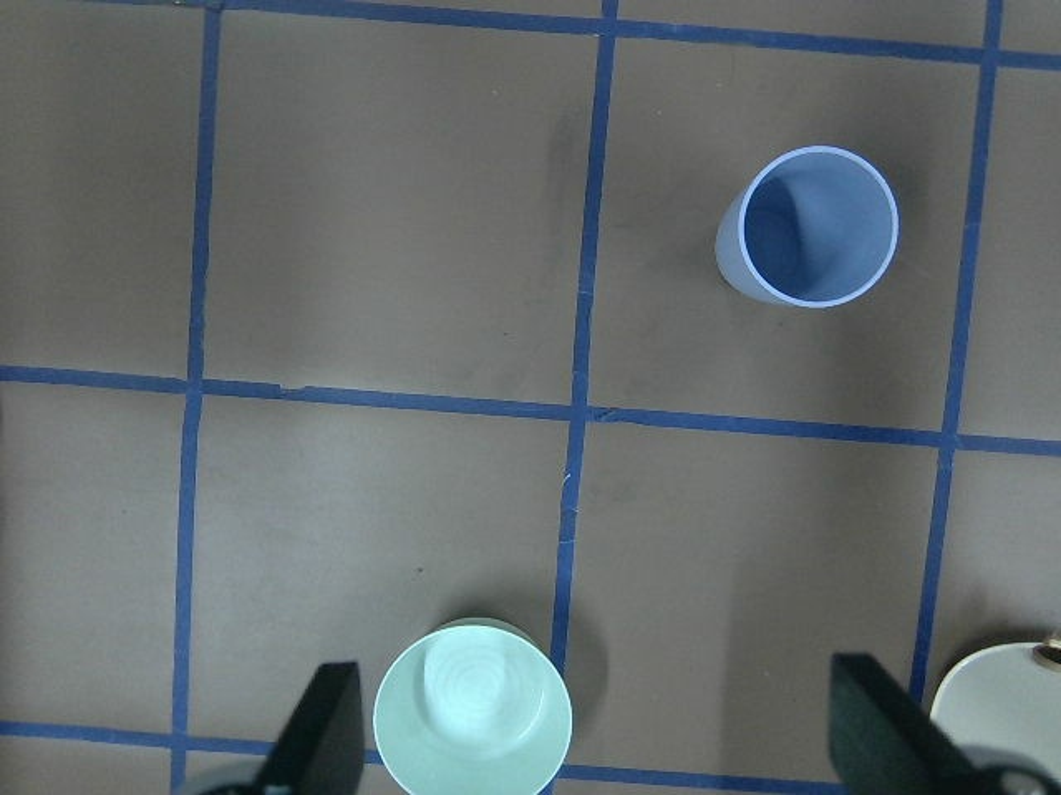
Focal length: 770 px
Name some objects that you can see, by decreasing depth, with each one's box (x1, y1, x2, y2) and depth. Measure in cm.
- light green cup: [373, 618, 572, 795]; 50.3 cm
- light blue cup: [716, 146, 899, 308]; 44.5 cm

